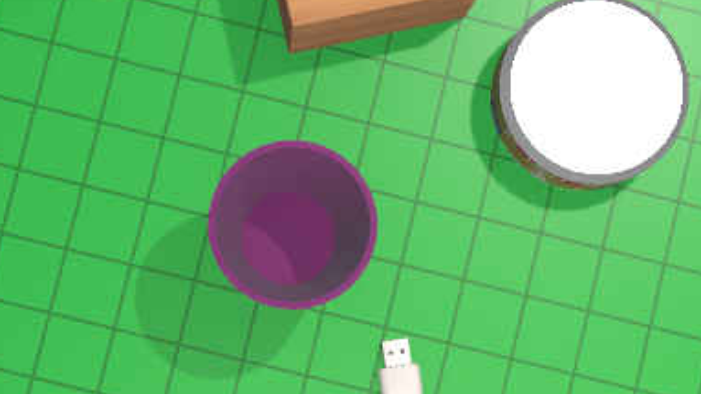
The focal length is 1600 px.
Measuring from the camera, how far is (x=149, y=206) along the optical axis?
72.3 cm

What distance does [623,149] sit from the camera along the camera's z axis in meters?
0.704

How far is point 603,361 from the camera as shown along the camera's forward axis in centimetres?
72.9

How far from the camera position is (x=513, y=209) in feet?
2.406

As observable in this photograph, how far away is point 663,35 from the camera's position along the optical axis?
71.0 cm

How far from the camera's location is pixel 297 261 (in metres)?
0.721

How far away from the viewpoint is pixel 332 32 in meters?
0.703
